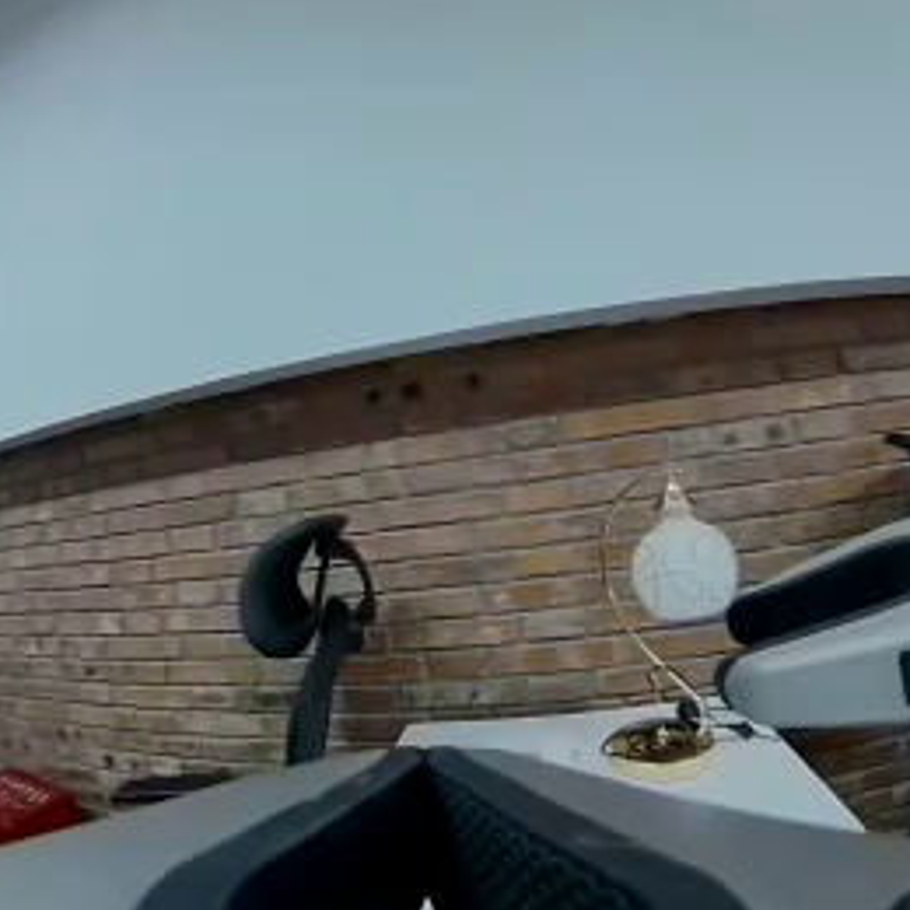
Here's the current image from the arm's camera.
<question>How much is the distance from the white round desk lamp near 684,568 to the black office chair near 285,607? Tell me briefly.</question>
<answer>Straight-line distance, the white round desk lamp near 684,568 to the black office chair near 285,607: 48.1cm.</answer>
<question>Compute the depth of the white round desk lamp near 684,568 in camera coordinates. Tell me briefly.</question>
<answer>The white round desk lamp near 684,568 sits 58.2cm from the camera.</answer>
